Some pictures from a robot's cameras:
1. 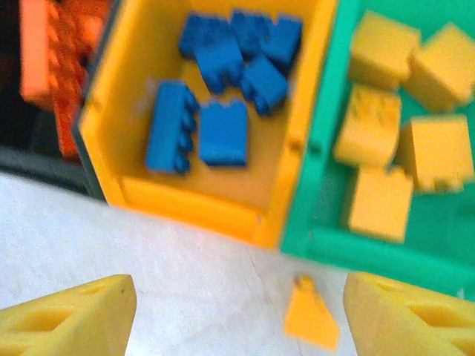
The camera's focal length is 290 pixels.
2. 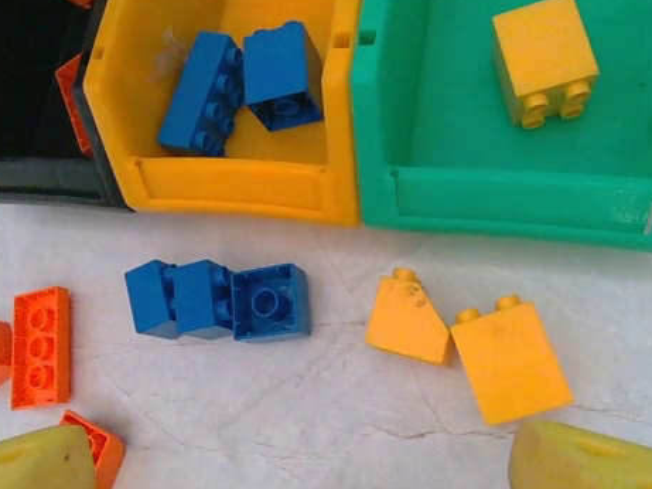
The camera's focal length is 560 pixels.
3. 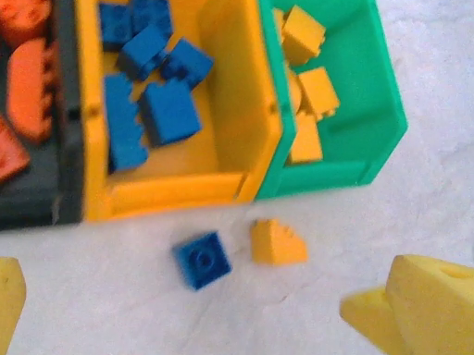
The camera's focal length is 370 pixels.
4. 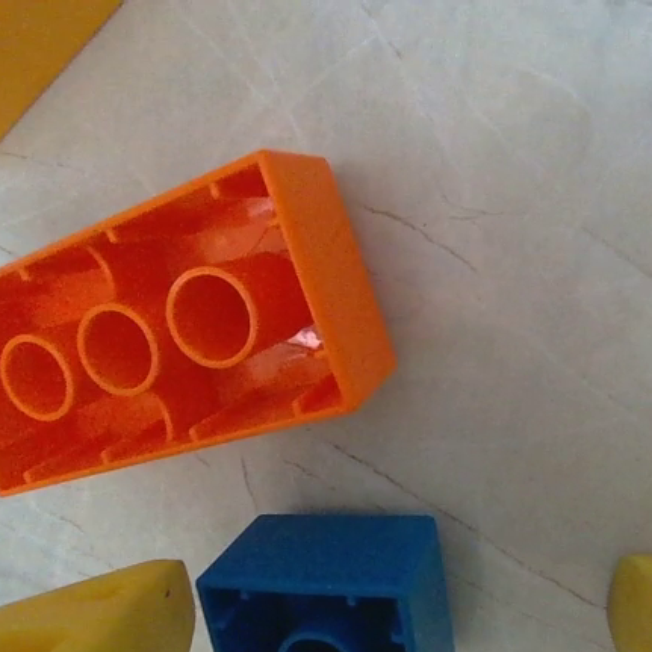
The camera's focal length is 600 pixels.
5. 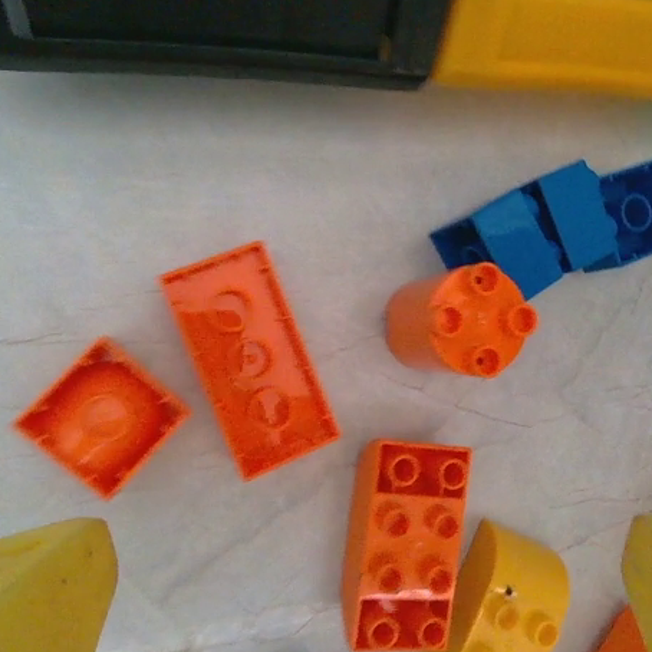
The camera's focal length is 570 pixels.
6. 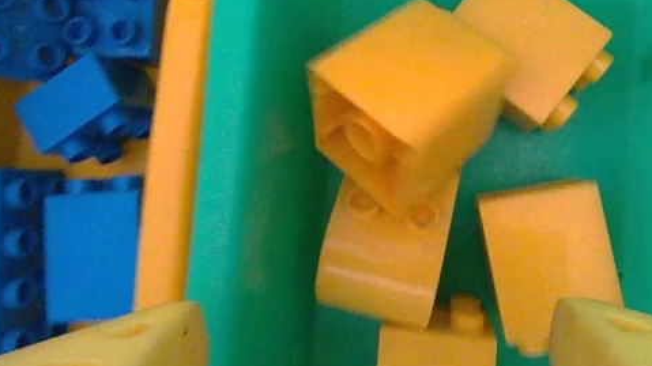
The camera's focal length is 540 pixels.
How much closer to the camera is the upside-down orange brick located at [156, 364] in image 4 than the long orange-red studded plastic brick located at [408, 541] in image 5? 9.0 cm
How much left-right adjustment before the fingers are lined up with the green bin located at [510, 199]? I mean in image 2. Right: 8.0 cm
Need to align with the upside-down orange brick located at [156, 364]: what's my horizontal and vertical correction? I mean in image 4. Left: 3.3 cm, up: 3.7 cm
